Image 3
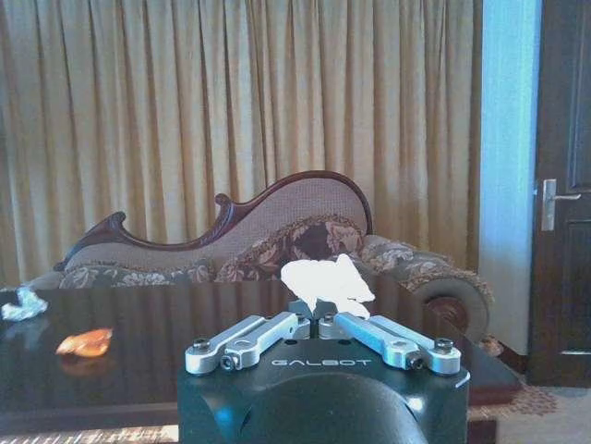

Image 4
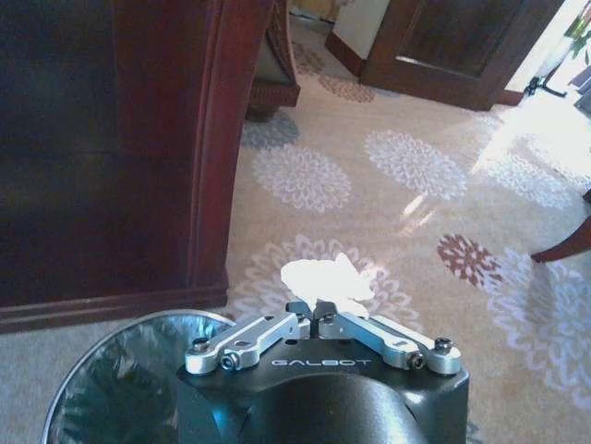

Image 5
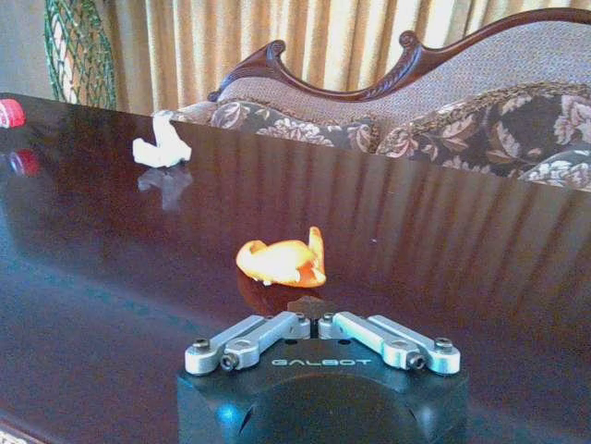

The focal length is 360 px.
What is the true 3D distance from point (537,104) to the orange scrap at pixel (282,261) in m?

1.28m

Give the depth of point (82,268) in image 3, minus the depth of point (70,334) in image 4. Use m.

1.05m

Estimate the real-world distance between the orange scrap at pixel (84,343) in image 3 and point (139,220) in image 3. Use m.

2.12m

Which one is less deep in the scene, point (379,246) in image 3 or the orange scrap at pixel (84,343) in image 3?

the orange scrap at pixel (84,343) in image 3

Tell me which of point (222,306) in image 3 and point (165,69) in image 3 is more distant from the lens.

point (165,69) in image 3

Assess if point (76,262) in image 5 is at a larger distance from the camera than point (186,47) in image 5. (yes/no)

no

